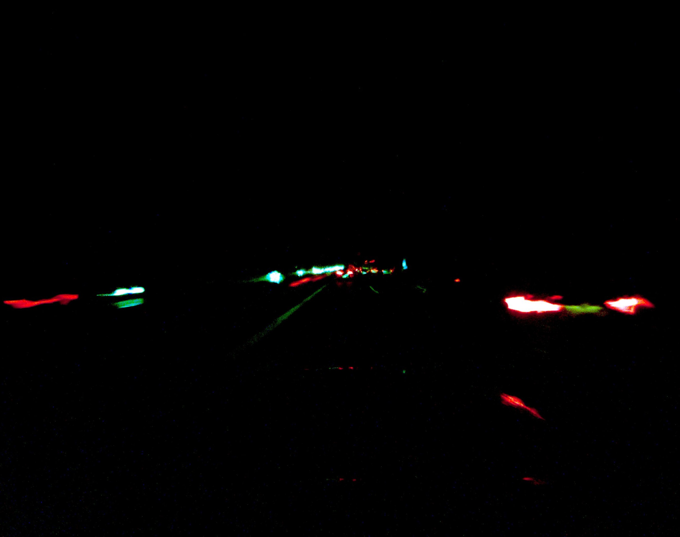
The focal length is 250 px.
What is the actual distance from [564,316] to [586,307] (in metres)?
0.19

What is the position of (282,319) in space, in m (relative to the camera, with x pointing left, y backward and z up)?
(1.93, -7.85, -1.59)

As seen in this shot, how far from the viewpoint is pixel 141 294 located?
80.3 feet

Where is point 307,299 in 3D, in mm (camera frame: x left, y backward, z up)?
(1852, -12735, -1621)

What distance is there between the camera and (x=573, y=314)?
2.52 meters

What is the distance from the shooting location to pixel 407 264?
2567 inches

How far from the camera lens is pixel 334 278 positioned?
29691 millimetres

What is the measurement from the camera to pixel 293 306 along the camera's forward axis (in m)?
10.2

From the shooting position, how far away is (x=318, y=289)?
18.6m

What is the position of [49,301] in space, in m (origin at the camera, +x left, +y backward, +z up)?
(15.51, -13.39, -1.77)

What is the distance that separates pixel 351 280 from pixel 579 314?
27.3 meters

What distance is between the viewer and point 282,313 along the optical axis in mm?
8487

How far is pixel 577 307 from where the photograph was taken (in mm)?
2493

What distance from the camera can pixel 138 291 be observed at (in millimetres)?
24399
